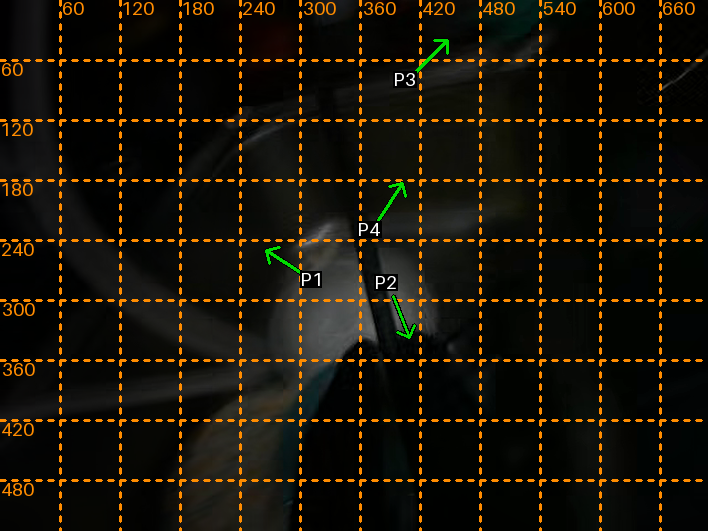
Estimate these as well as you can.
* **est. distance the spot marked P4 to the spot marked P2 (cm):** 45.8
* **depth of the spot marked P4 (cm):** 53.5
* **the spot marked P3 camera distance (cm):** 47.4
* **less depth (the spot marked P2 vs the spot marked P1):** spot marked P2
